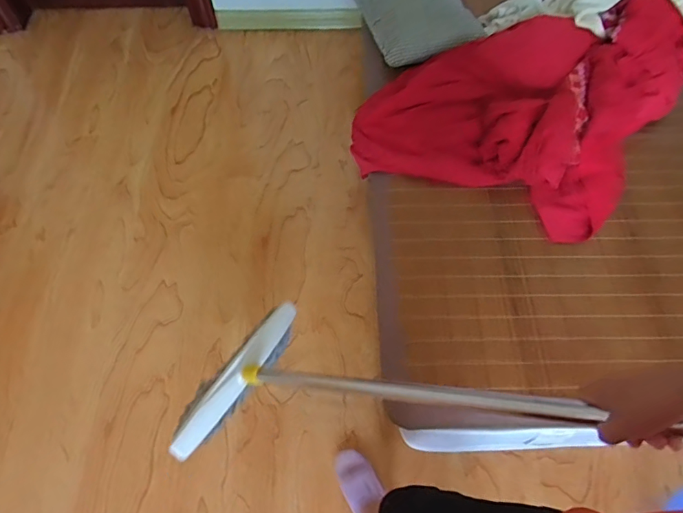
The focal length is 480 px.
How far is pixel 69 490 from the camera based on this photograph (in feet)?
3.986

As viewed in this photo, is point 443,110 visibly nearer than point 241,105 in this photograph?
Yes

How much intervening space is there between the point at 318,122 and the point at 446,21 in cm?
56.5

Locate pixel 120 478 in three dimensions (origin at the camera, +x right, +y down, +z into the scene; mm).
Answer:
(-568, 573, 1228)

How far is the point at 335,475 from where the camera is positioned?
1.195 meters

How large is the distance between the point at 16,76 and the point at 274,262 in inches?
57.33

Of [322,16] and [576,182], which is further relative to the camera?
[322,16]

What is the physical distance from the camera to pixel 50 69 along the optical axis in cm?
206.1

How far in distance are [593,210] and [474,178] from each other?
13.40 inches

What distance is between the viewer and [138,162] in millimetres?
1750

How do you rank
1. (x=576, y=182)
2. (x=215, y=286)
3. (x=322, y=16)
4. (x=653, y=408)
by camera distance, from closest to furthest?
(x=653, y=408) < (x=576, y=182) < (x=215, y=286) < (x=322, y=16)

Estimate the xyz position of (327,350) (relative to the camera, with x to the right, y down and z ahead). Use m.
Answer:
(-0.040, 0.276, 1.386)

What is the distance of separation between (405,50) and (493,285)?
79.8 centimetres

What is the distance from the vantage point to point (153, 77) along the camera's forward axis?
194.5 cm

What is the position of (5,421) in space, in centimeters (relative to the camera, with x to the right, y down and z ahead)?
(-91.2, 45.1, 130.5)

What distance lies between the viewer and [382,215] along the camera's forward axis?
55.55 inches

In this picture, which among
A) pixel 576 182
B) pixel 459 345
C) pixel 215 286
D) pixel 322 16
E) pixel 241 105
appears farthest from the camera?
pixel 322 16

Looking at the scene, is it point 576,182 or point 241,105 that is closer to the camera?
point 576,182

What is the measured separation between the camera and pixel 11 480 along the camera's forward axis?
123.9 centimetres

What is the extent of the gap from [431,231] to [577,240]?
40.2cm

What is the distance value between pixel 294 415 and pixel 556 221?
913 mm

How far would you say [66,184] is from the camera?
1.705 metres

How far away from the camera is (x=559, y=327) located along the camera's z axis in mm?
1189
